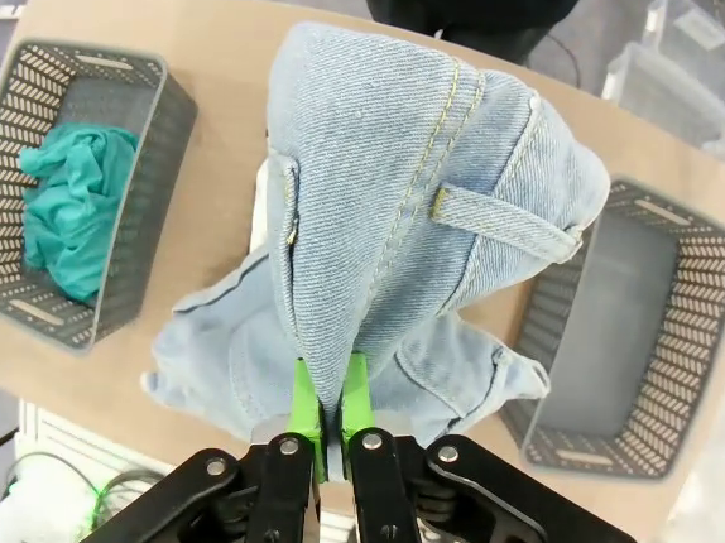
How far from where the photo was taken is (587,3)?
4.390 ft

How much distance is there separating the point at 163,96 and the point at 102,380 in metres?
0.369

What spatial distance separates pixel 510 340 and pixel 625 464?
0.216 meters

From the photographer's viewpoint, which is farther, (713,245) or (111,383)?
(111,383)

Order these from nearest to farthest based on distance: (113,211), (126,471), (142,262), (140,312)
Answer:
(113,211) → (142,262) → (140,312) → (126,471)

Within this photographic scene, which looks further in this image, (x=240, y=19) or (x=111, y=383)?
(x=111, y=383)

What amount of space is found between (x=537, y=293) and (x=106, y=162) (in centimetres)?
49.2

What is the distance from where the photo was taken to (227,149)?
19.80 inches

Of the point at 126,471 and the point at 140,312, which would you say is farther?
the point at 126,471

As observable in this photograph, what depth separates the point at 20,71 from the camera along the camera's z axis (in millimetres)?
385

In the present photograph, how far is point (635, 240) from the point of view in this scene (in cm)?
51.5

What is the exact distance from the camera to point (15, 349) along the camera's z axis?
1.698 ft

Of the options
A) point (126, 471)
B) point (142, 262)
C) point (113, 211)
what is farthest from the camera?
point (126, 471)

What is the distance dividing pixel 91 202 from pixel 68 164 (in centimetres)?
4.8

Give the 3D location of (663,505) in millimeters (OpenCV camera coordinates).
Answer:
(489, 378, 559)

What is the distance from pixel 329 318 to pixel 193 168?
0.448 metres

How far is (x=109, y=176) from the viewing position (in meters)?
0.419

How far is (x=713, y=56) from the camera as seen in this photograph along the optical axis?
52.84 inches

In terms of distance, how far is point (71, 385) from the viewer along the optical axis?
20.58 inches

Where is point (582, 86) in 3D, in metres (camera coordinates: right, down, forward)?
(0.761, -0.636, 1.372)

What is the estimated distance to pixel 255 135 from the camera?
1.647 ft

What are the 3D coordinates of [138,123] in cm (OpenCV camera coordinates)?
(-27.0, -18.0, 49.1)

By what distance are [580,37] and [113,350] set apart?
165.4cm
